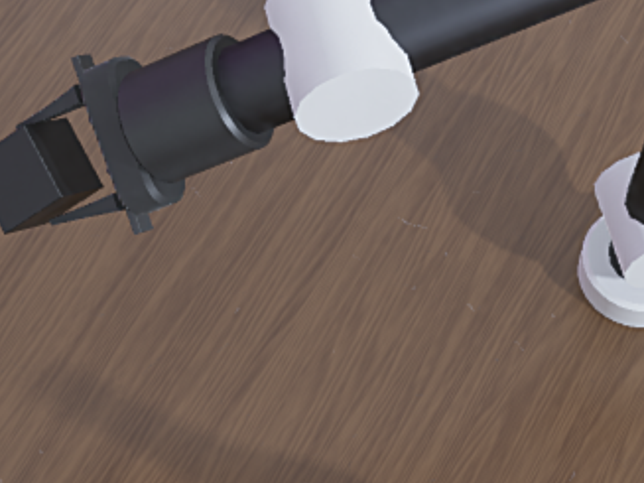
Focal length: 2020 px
the spot at column 264, row 60 z-depth: 121cm.
the block at column 34, row 174 camera distance: 129cm.
the spot at column 245, row 14 depth (from camera): 179cm.
